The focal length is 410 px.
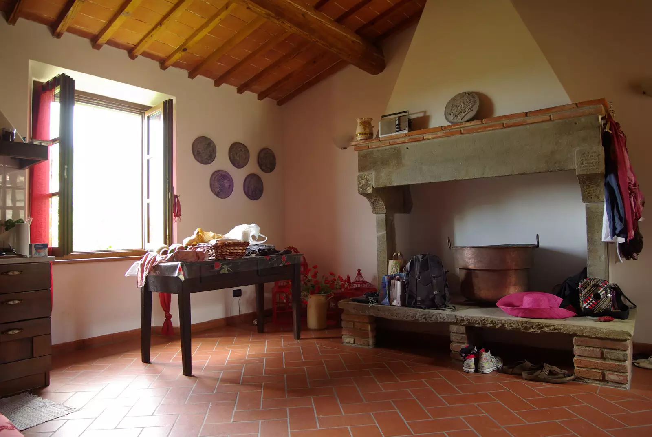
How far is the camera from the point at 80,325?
3.89 m

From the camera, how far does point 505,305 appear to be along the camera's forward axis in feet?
11.1

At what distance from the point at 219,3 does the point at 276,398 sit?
11.1 feet

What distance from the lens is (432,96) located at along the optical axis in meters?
3.86

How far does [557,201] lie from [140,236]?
173 inches

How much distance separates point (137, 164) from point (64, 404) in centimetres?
287

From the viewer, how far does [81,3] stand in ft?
11.0

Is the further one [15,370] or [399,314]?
[399,314]

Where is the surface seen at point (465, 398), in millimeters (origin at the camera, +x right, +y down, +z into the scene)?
(905, 1164, 2666)

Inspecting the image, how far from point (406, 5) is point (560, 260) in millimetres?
3004

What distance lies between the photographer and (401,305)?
145 inches

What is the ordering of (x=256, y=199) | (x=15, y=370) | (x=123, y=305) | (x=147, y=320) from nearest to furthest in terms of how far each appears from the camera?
(x=15, y=370) < (x=147, y=320) < (x=123, y=305) < (x=256, y=199)

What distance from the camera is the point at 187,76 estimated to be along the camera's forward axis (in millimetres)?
4766

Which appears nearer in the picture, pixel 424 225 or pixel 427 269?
pixel 427 269

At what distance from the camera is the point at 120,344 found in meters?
4.06

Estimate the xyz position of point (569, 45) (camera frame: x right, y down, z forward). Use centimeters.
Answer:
(223, -159, 378)

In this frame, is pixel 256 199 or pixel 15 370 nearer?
pixel 15 370

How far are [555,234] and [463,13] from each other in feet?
7.22

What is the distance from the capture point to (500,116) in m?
3.41

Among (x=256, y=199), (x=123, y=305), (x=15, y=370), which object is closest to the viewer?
(x=15, y=370)

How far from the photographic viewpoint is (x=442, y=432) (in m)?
2.22

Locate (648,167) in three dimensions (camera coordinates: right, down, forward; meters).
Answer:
(2.73, -0.43, 3.49)

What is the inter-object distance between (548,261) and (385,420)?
2.37m
